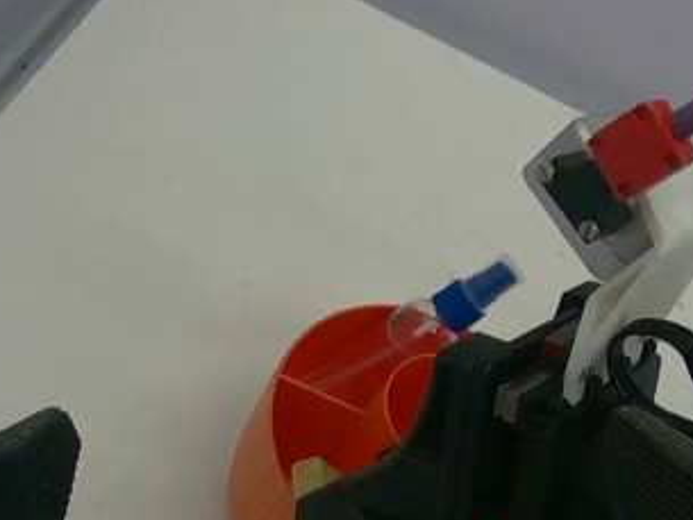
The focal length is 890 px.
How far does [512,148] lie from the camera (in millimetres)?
684

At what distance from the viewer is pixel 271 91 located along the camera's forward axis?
63.6 centimetres

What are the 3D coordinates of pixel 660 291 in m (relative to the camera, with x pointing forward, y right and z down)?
(0.236, 0.085, 0.009)

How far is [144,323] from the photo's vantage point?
49.3 centimetres

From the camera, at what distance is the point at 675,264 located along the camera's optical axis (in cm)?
22.9

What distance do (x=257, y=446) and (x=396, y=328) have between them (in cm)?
8.9

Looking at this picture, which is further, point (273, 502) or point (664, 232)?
point (273, 502)

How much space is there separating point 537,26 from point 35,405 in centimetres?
50.1

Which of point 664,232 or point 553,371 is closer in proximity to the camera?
point 664,232

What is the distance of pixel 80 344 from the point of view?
47.3 centimetres

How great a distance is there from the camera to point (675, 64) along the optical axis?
0.722m

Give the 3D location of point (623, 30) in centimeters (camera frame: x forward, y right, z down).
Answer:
(71.4, 22.2, -18.3)

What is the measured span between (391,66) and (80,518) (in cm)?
42.2

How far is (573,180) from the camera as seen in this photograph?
23.0cm

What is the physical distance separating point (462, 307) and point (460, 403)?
17.4 cm

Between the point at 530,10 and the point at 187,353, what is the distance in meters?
0.419

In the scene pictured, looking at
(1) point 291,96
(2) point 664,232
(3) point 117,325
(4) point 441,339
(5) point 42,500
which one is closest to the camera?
(5) point 42,500

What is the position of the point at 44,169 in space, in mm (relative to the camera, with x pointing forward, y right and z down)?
(536, -179, -53)

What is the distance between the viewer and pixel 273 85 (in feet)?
2.106

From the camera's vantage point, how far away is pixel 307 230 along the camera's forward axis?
1.867 feet

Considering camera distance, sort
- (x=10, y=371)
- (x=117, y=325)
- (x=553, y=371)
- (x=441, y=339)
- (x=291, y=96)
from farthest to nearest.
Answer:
1. (x=291, y=96)
2. (x=117, y=325)
3. (x=10, y=371)
4. (x=441, y=339)
5. (x=553, y=371)

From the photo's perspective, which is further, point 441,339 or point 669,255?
point 441,339

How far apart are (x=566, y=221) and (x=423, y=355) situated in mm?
167
